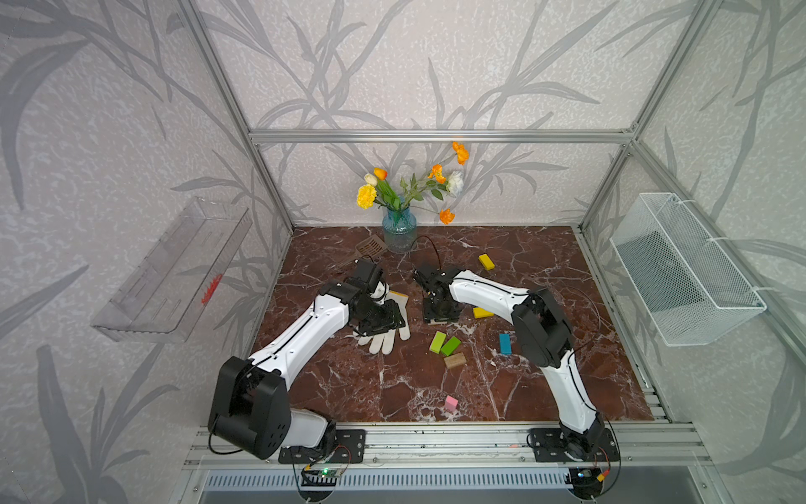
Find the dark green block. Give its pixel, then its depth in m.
(450, 347), 0.907 m
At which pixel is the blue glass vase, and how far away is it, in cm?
(404, 243), 116.8 cm
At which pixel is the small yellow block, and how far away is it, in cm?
(484, 258), 112.7 cm
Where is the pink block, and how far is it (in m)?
(451, 402), 0.768 m
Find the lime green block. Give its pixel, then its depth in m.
(439, 338), 0.925 m
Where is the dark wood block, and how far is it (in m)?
(457, 359), 0.882 m
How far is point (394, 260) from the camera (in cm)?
113.2
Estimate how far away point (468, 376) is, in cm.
86.4
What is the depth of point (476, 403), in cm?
82.0
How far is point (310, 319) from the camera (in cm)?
52.5
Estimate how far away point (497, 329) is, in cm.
95.3
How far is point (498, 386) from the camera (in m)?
0.847
